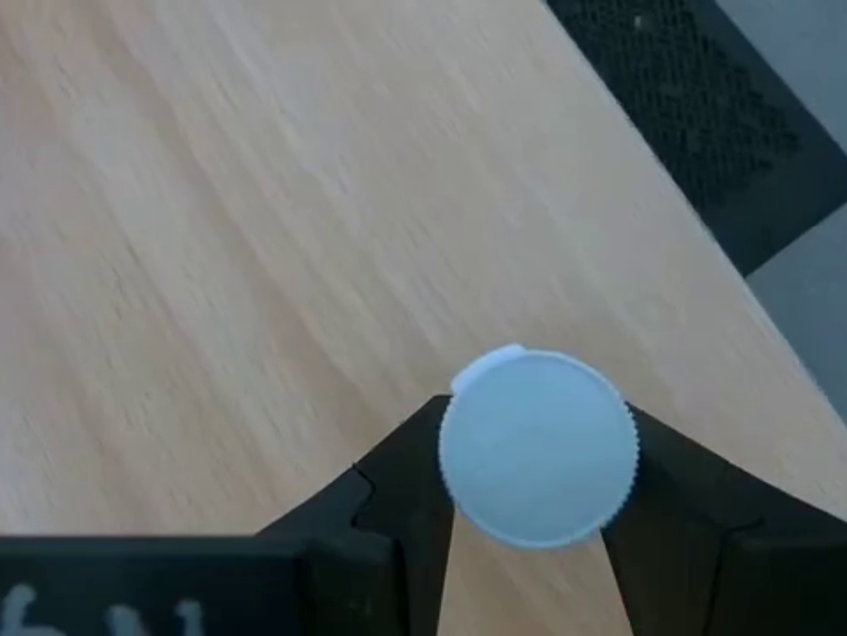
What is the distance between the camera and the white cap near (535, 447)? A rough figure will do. around 0.08 metres
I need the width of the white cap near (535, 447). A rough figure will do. around 0.03 metres
